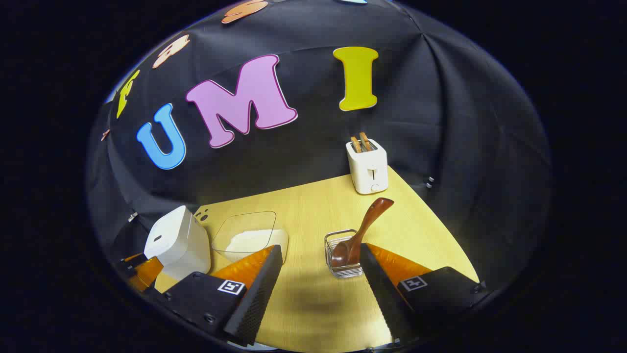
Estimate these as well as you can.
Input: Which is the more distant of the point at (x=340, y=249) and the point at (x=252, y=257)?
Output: The point at (x=340, y=249)
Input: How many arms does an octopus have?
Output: Eight arms
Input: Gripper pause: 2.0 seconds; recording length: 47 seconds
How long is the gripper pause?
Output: 2.0 seconds
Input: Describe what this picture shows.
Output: A gripper reaches over a light wooden table with a white toaster, a brown spoon in a small holder and some containers, in front of a black cloth with colorful letters.
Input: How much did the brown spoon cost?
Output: The photo can't show that.
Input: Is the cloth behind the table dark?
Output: Yes, the cloth behind the table is black.
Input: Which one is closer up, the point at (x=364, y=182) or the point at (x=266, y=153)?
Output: The point at (x=364, y=182)
